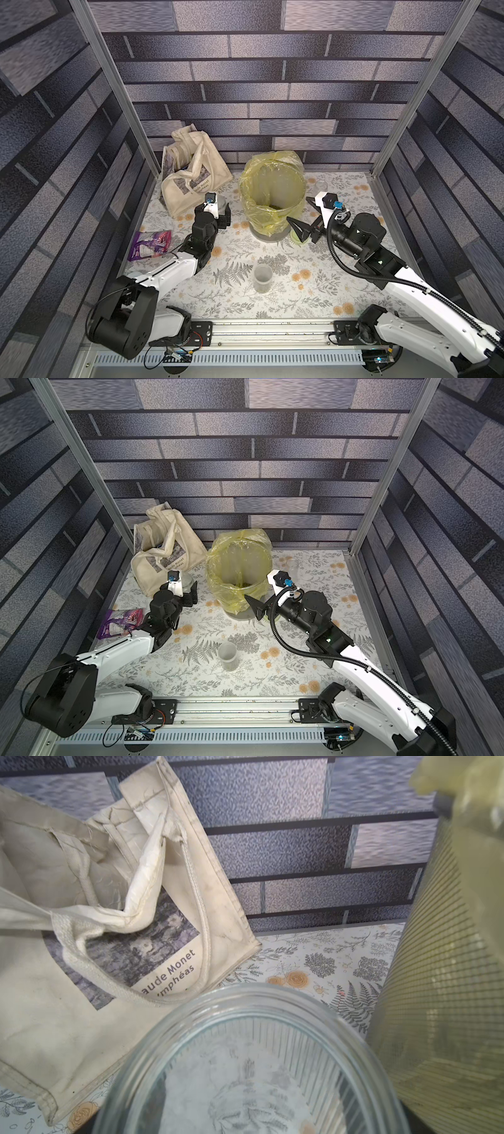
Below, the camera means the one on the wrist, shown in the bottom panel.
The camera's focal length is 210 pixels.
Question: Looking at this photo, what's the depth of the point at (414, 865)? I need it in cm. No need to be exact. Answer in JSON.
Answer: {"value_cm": 47}

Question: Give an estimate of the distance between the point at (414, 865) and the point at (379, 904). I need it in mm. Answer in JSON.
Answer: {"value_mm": 99}

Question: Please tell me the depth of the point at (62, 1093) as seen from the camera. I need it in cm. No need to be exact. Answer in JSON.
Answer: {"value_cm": 25}

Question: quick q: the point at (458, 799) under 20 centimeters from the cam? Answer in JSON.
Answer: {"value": true}

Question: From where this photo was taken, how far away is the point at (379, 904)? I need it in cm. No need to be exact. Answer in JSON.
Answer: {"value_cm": 52}

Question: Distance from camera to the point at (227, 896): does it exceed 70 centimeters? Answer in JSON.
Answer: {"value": false}

